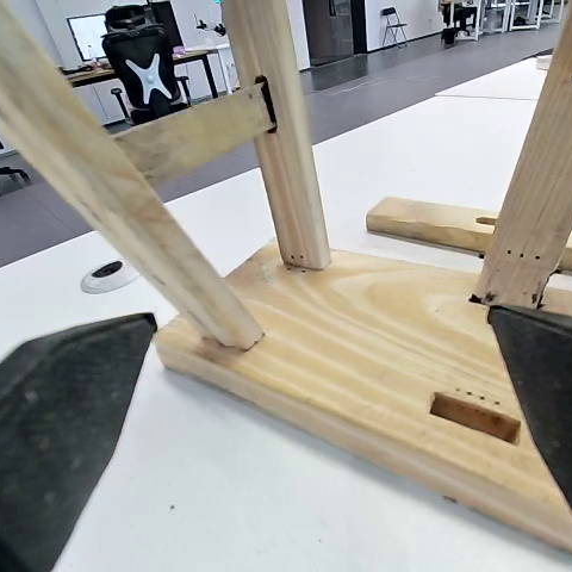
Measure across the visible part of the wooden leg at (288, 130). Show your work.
Actual size ~ 3.1 cm
Opposite edges: (257, 137), (308, 127)
Size in the image = sqrt((308 - 257)**2 + (137 - 127)**2) = 52 px
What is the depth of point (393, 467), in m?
0.167
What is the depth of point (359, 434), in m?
0.168
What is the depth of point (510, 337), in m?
0.087
